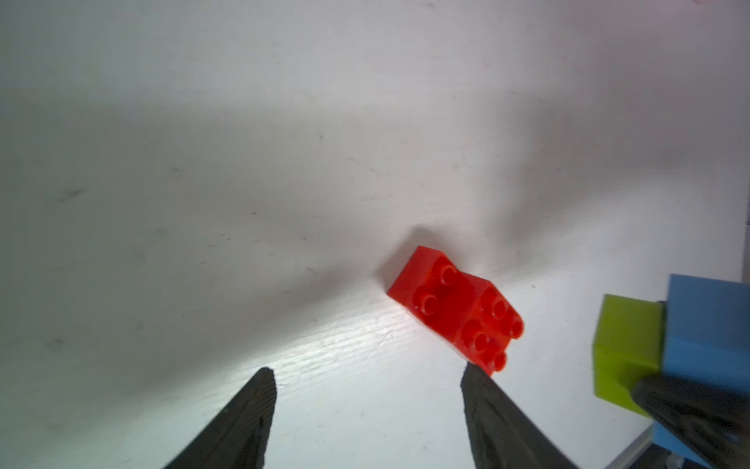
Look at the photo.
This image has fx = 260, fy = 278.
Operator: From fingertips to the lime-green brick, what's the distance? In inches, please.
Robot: The distance from the fingertips to the lime-green brick is 4.4 in.
